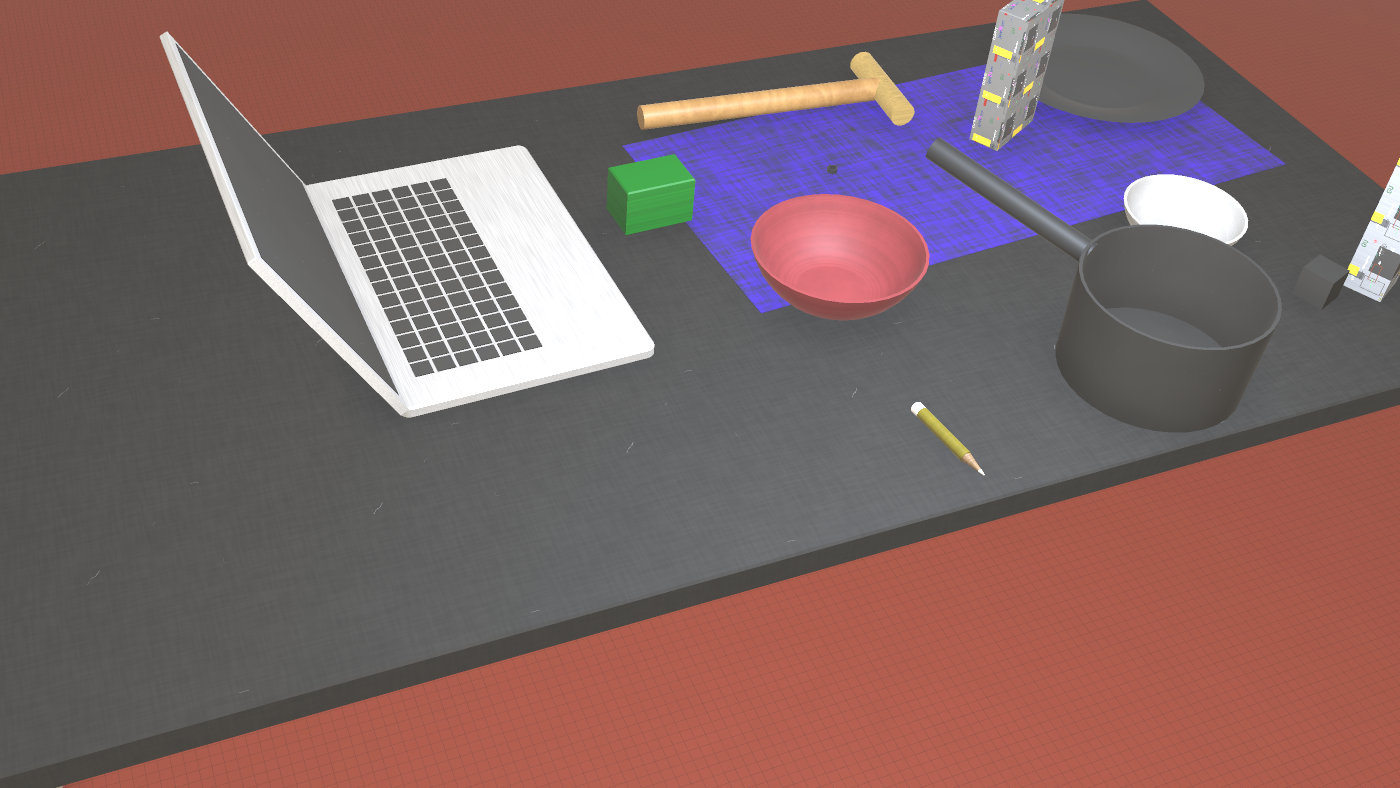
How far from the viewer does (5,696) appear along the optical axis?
0.974 metres

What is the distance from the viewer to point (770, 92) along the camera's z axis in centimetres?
155.6

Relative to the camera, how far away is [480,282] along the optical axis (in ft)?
4.290

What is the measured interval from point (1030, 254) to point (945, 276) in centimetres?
9.8

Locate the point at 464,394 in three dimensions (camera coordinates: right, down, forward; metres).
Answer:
(-0.192, 0.000, 1.202)

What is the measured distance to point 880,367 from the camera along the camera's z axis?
128.3 cm

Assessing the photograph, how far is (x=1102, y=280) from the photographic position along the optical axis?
1.332 m

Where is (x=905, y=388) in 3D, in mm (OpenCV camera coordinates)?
(177, -5, 1265)

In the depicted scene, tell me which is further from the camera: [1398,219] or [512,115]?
[512,115]

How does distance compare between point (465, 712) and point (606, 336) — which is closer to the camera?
point (606, 336)

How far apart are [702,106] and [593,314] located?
0.347m

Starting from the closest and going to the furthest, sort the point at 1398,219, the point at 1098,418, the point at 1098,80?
the point at 1098,418 → the point at 1398,219 → the point at 1098,80

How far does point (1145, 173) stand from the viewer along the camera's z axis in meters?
1.541

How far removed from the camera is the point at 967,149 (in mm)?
1549

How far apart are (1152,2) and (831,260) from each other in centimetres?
216.2

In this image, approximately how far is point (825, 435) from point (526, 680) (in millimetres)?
722

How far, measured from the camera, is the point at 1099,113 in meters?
1.598
